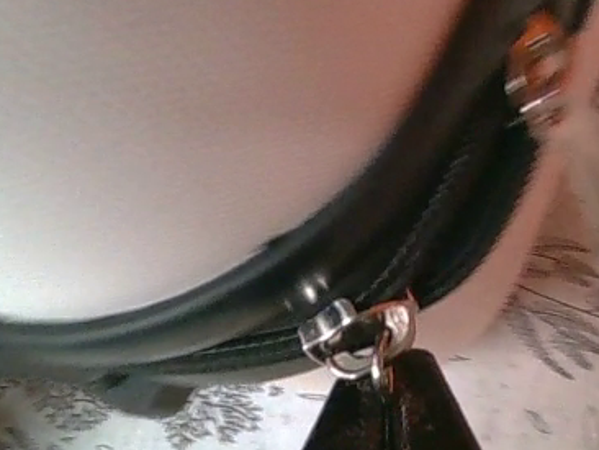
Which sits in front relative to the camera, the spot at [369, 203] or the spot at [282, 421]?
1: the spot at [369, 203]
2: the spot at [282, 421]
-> 1
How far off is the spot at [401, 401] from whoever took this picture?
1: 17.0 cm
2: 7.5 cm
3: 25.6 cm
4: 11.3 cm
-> 2
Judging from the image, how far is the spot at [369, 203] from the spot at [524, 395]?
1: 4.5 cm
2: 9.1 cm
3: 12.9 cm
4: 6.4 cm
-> 2
